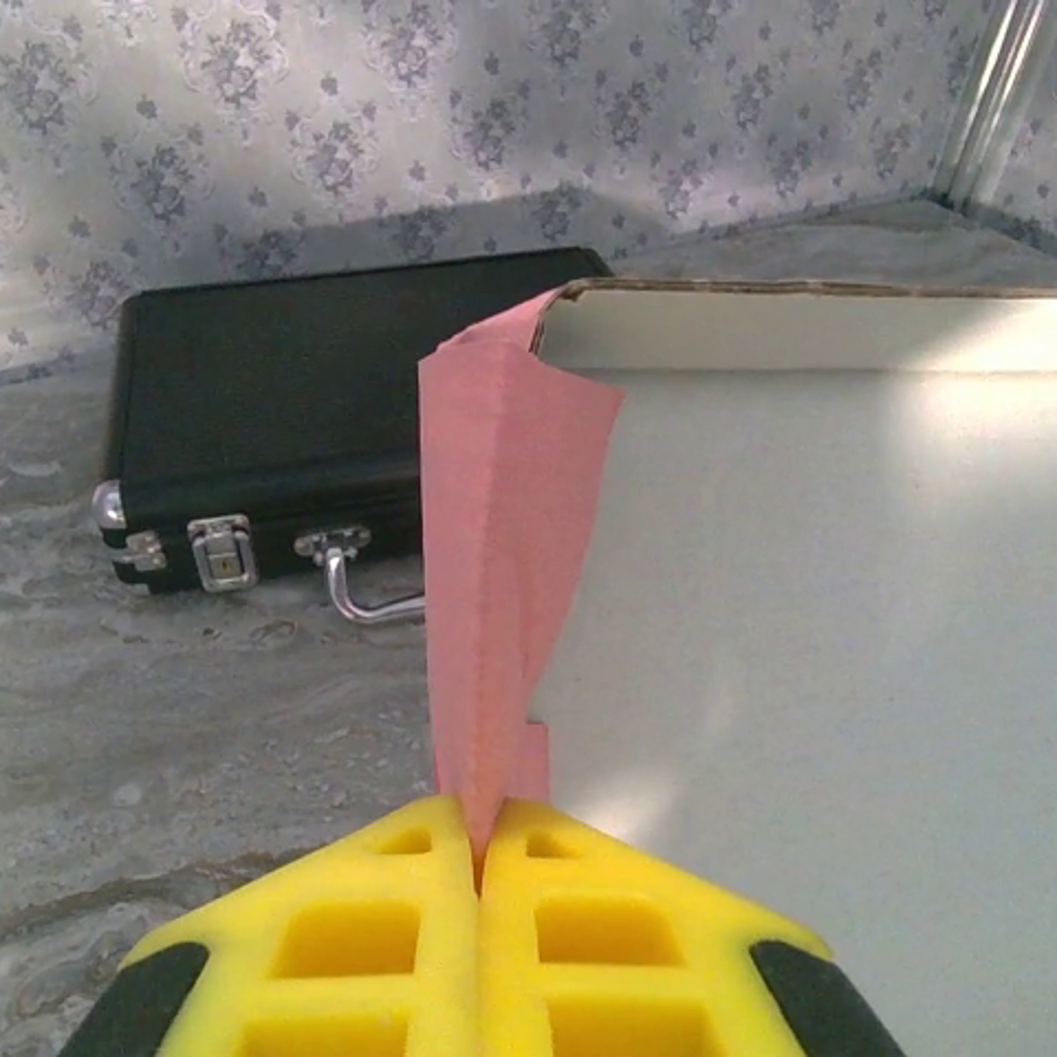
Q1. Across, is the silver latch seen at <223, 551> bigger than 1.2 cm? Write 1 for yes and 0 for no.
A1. 1

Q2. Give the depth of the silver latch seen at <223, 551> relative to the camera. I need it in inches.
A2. About 15.2 in.

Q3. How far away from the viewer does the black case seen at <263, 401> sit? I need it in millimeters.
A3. About 423 mm.

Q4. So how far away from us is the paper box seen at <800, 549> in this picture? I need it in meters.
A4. About 0.118 m.

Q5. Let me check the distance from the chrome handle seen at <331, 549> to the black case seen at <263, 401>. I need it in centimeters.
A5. About 8.6 cm.

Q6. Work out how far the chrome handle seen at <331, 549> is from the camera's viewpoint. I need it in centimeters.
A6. About 39.5 cm.

